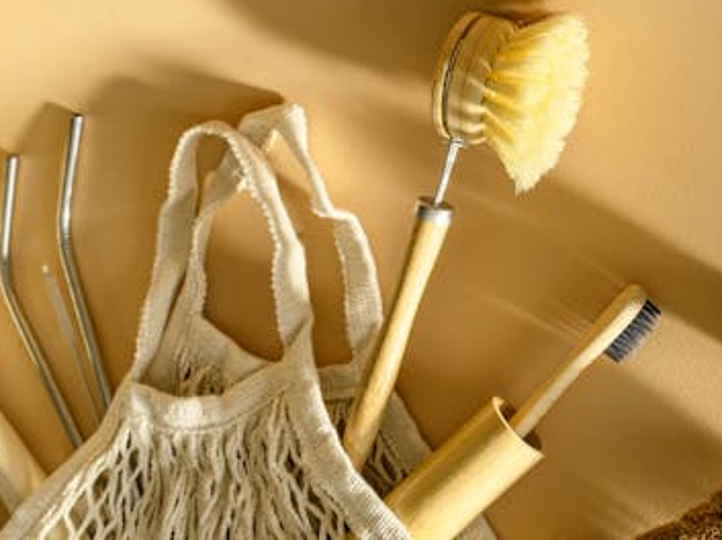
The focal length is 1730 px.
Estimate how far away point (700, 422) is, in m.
0.69
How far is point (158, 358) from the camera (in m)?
0.74
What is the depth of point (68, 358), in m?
0.78
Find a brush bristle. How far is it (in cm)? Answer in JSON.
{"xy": [536, 95], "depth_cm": 64.7}
